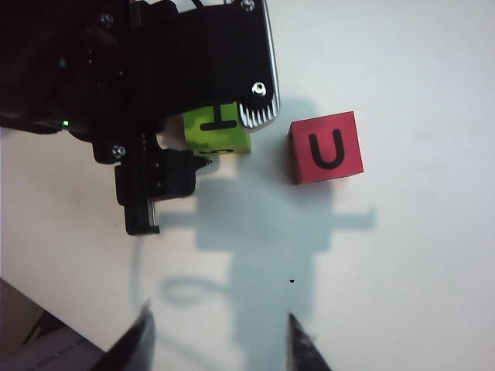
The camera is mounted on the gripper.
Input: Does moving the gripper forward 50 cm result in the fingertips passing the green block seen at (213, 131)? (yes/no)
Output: Yes.
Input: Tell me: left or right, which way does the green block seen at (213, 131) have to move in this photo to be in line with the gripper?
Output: Right.
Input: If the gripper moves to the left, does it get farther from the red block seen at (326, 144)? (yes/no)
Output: Yes.
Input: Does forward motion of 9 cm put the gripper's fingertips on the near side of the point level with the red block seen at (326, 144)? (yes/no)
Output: Yes.
